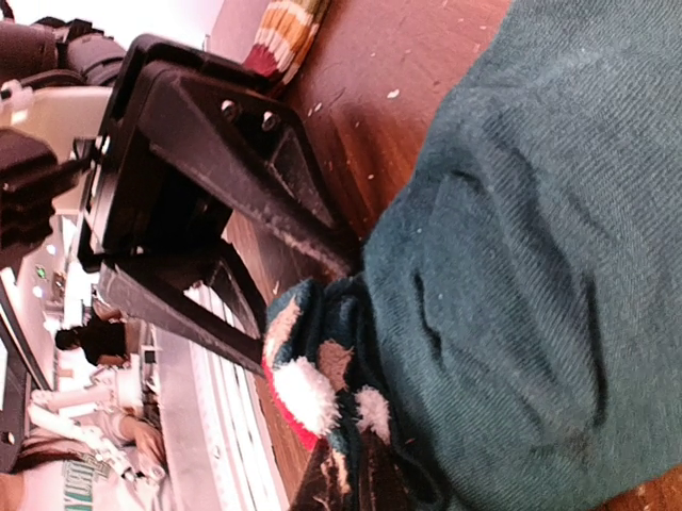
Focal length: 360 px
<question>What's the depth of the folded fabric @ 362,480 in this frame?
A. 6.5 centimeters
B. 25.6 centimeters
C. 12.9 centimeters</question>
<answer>A.</answer>
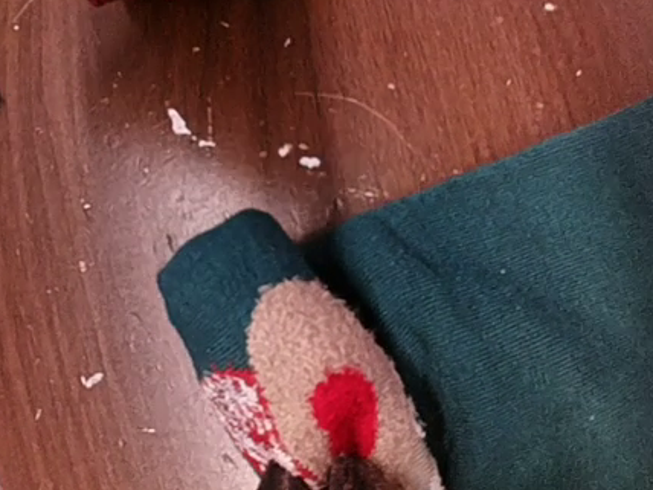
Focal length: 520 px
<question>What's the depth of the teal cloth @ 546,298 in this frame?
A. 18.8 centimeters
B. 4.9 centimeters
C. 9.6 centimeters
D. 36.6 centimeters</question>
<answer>C.</answer>
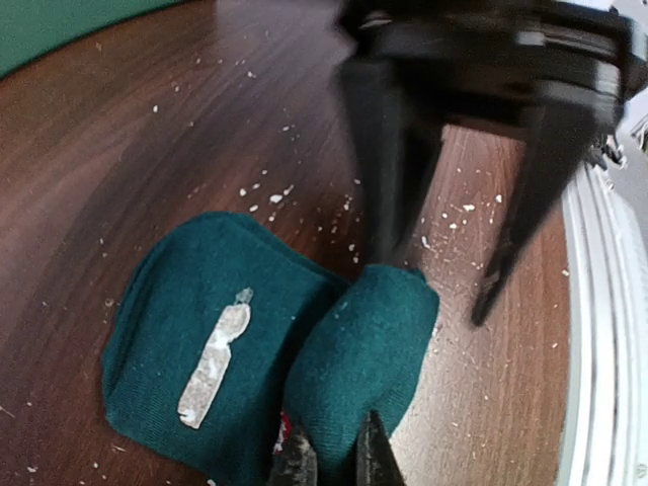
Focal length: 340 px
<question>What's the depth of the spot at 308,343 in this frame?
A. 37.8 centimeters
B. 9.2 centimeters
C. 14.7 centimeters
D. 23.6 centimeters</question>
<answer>B.</answer>
